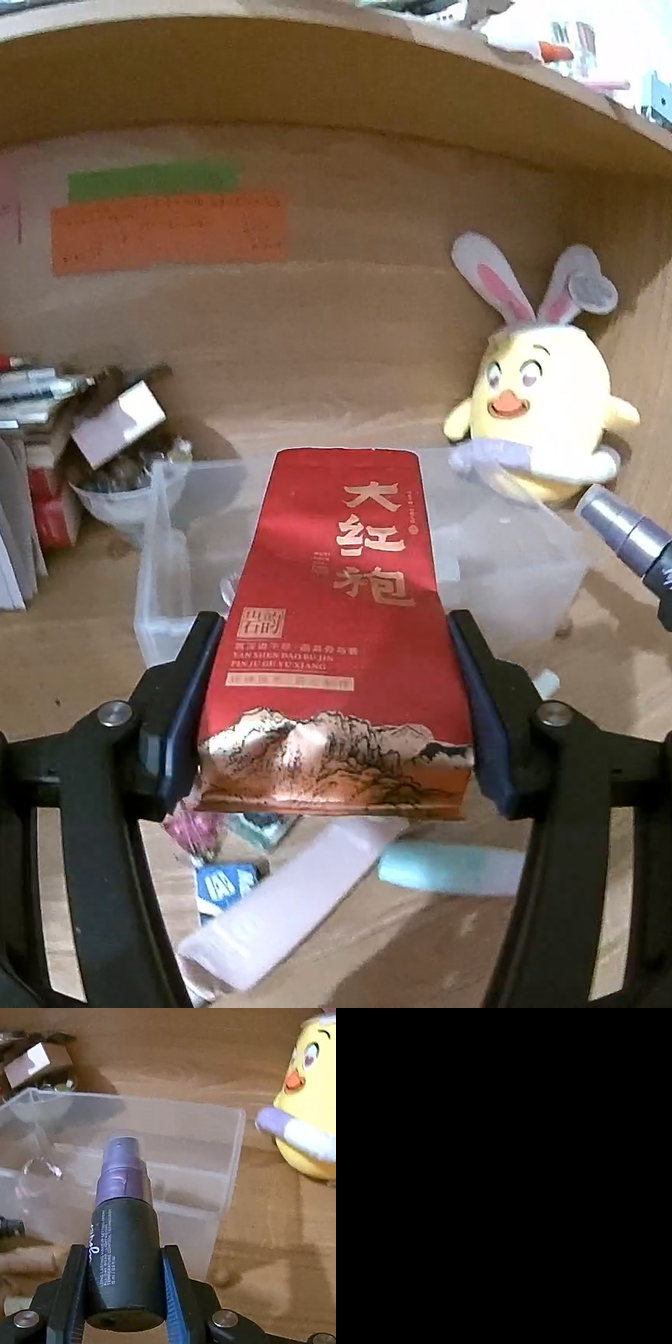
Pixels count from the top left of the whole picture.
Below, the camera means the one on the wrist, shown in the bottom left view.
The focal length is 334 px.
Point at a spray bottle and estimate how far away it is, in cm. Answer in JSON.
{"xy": [127, 1242], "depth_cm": 10.8}
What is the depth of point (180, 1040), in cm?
41.7
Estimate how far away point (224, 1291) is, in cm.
23.0
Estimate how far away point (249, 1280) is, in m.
0.234
